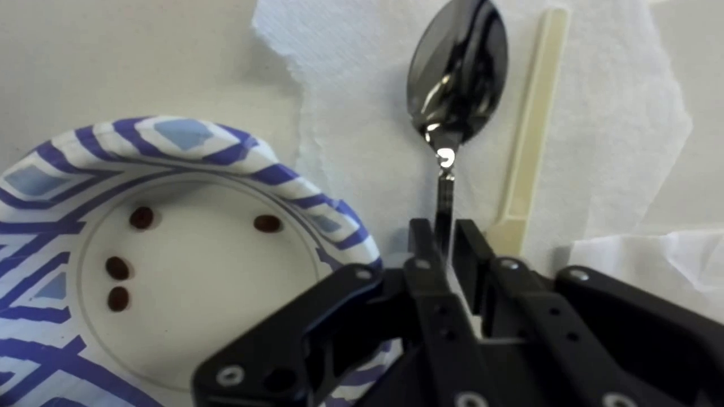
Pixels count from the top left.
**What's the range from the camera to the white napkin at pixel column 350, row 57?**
about 15.7 cm

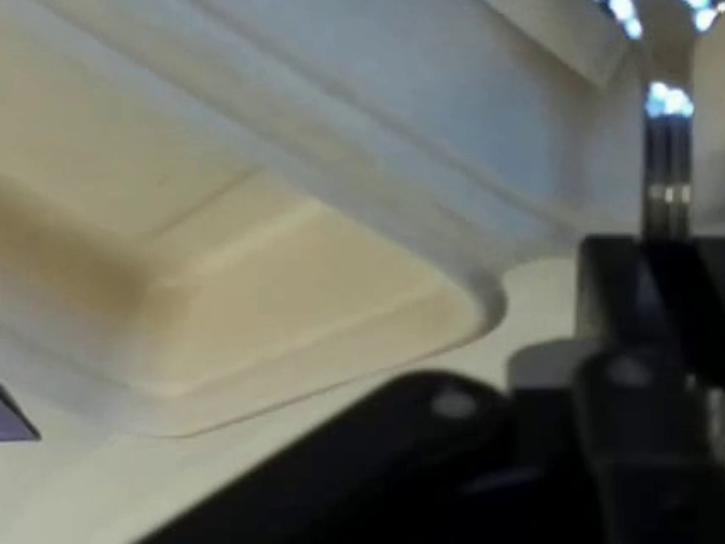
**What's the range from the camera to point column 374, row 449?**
about 11.4 cm

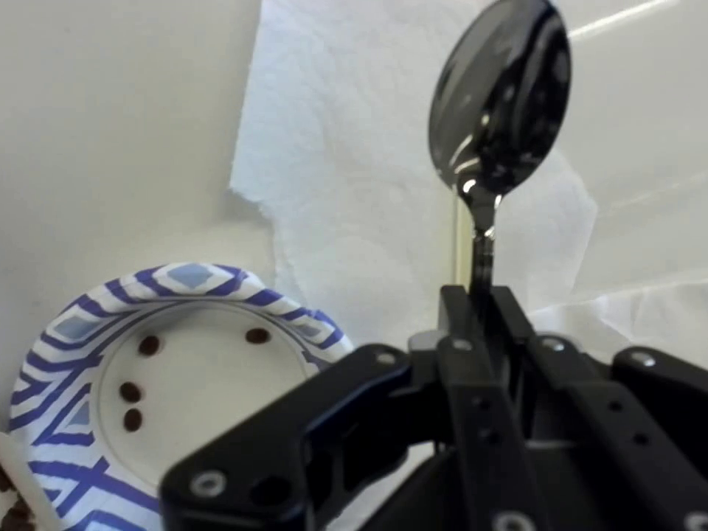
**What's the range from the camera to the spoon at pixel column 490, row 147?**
about 14.9 cm

